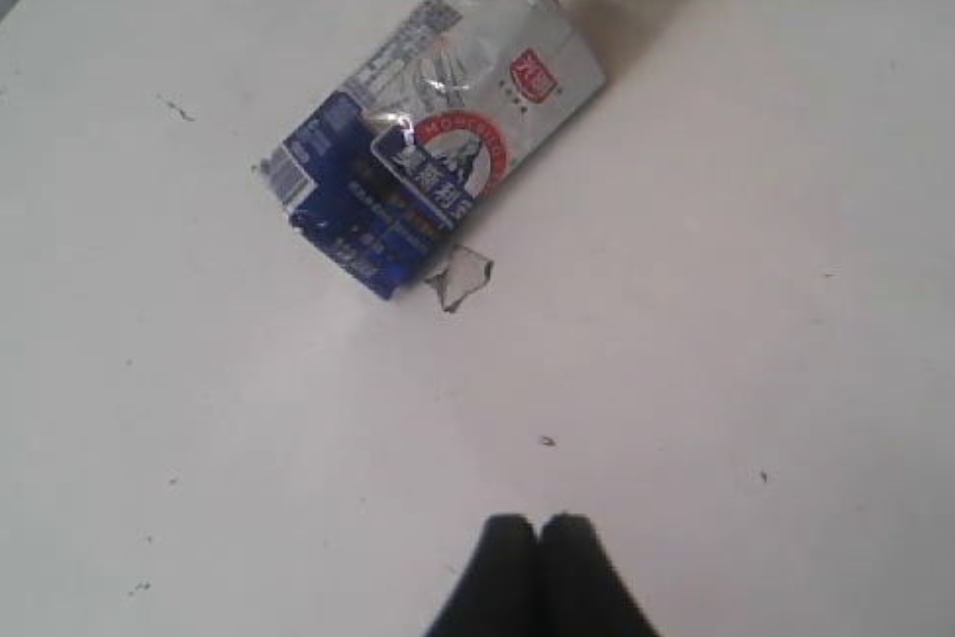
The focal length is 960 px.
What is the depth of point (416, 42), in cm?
26.9
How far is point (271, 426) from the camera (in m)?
0.300
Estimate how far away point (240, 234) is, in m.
0.358
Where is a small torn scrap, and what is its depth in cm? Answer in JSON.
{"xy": [469, 273], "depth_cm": 28.7}
